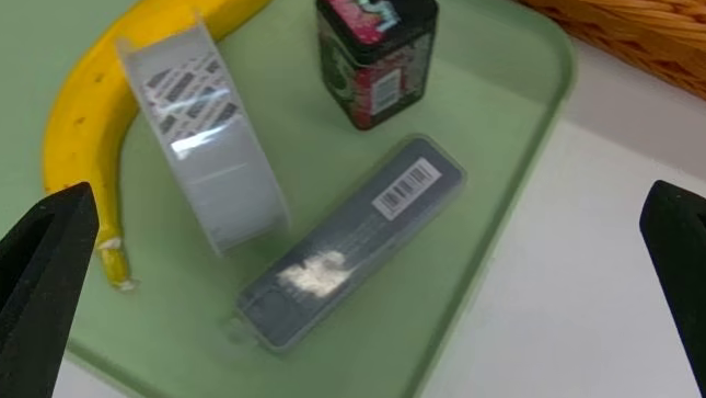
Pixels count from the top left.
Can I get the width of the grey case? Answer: Around 1.4 inches across.
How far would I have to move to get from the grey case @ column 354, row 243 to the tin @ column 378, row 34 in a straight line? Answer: Best guess: 3.8 inches.
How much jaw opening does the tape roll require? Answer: Something like 1.4 inches.
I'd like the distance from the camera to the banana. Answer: It's roughly 13.5 inches from the lens.
